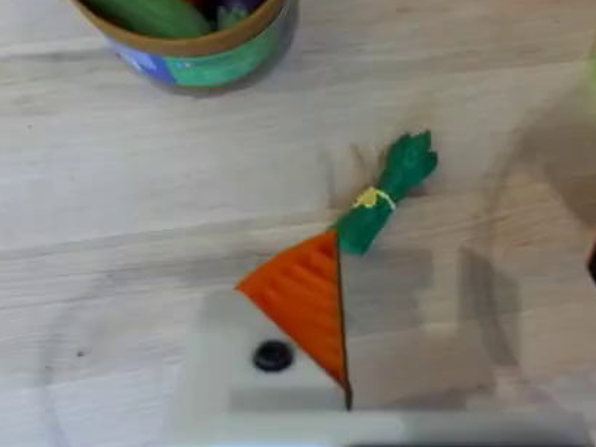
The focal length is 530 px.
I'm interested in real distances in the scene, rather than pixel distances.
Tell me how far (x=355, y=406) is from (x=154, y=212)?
0.632ft

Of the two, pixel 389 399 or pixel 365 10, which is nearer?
pixel 389 399

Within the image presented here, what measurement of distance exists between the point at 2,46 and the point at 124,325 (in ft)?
0.713

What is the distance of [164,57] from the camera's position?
12.38 inches

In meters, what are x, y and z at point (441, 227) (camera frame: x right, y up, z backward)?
(0.104, -0.003, -0.377)

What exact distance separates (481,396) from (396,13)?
28.9cm

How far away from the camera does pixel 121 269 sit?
0.373 metres

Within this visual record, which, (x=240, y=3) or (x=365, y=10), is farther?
(x=365, y=10)

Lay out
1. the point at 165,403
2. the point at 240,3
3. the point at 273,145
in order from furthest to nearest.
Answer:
the point at 273,145 > the point at 165,403 > the point at 240,3

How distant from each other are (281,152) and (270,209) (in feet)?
0.139

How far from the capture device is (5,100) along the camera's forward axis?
39.2cm

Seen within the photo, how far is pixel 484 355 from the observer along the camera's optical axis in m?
0.364

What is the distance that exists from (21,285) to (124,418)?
11.2cm

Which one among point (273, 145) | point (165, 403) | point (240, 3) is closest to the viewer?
point (240, 3)

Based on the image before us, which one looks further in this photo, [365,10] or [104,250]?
[365,10]

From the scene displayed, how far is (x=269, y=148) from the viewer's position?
1.266ft

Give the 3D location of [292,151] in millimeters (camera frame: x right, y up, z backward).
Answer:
(-3, 52, -386)

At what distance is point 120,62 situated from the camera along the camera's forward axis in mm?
396

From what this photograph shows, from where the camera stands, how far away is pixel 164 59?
0.317 m

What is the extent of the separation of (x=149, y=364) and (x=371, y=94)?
24.6 centimetres

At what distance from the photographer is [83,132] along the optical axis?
0.388m

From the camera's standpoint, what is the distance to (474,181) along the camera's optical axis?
15.05 inches

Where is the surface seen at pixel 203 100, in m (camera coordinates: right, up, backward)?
(-0.067, 0.089, -0.391)
